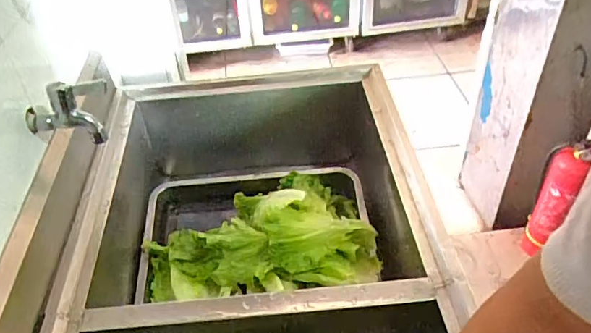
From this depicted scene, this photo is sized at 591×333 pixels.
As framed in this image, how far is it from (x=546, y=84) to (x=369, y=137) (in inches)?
30.71

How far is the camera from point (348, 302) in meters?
0.582

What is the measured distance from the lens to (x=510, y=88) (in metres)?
1.668

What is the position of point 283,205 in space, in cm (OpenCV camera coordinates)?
(-1.9, 6.3, 81.3)

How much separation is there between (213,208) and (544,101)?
113.9 centimetres

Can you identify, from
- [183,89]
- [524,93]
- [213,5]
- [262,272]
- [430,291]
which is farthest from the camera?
[213,5]

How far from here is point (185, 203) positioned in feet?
3.165

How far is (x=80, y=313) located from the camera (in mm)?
579

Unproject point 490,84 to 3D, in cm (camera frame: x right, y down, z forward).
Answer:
(69.0, -29.0, 183.2)

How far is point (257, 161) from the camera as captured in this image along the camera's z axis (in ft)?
3.482

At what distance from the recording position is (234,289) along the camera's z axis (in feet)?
2.614

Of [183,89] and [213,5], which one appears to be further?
[213,5]

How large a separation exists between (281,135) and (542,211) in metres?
1.019

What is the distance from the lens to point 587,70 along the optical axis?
1535mm

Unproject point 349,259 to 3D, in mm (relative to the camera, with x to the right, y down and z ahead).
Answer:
(86, 150, 806)

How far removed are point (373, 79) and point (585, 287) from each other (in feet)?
2.201

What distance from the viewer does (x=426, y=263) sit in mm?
642

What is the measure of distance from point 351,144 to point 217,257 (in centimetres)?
42.3

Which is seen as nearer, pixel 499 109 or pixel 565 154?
pixel 565 154

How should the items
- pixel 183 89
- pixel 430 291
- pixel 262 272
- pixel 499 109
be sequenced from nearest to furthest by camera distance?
1. pixel 430 291
2. pixel 262 272
3. pixel 183 89
4. pixel 499 109

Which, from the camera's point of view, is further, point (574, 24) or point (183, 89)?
point (574, 24)

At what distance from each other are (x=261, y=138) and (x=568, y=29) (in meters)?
0.973

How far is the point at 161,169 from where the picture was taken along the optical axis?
39.85 inches
